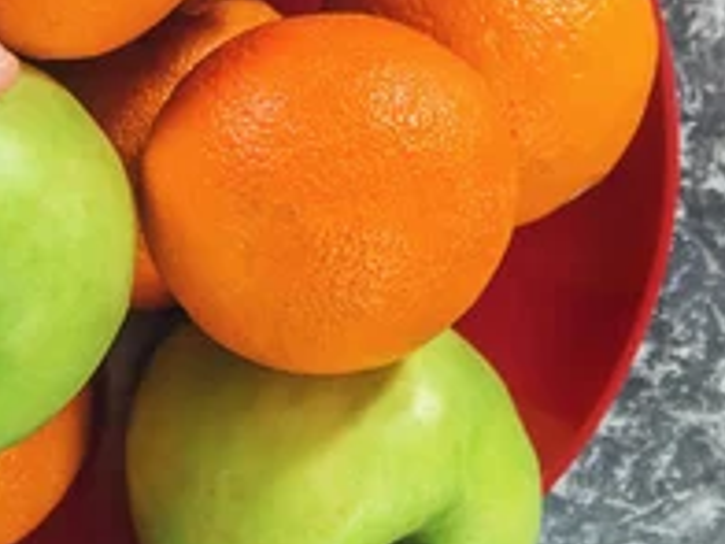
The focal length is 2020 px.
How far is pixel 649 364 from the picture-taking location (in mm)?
803

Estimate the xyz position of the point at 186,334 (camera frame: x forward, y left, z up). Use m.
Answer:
(0.67, 0.06, -0.02)

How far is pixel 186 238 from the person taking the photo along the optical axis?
0.57m

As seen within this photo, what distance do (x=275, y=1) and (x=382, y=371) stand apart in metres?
0.17

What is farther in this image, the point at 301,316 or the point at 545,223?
the point at 545,223

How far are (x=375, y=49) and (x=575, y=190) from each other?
0.40 feet

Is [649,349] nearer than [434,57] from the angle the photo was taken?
No

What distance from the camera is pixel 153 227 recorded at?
0.59m

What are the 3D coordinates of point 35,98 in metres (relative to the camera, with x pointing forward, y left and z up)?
(0.57, 0.09, 0.05)

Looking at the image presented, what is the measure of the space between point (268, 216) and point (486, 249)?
6 centimetres

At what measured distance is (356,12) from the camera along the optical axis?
0.63 metres

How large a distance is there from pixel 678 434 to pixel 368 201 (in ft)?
0.96

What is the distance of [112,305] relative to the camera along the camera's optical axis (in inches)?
22.6

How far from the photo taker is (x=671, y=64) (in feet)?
2.42

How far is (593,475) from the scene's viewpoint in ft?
2.65

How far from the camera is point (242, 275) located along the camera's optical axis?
56 centimetres

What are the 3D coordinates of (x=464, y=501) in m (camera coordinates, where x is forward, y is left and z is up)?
(0.65, -0.03, -0.07)

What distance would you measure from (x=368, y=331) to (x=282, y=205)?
0.04 meters

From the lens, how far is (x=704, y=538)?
81 cm

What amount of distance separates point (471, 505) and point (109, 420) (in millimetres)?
137
